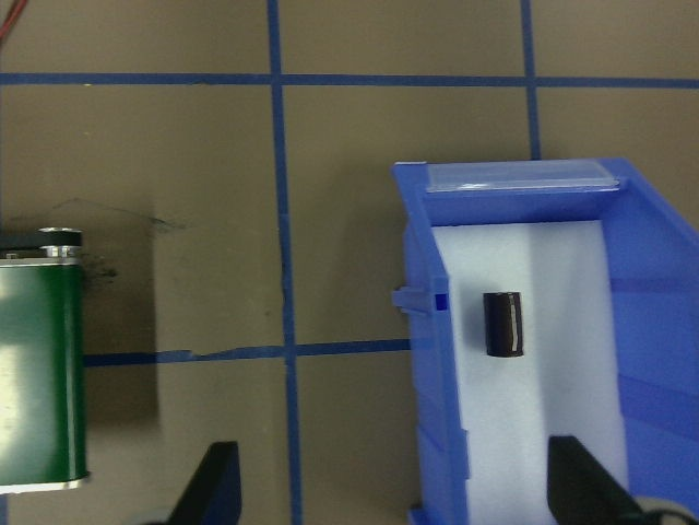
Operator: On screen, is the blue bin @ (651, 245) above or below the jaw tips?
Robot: above
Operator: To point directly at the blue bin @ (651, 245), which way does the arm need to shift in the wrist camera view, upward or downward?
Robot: up
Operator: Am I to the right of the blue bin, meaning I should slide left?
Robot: nope
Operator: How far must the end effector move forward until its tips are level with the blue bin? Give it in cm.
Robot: 25.4 cm
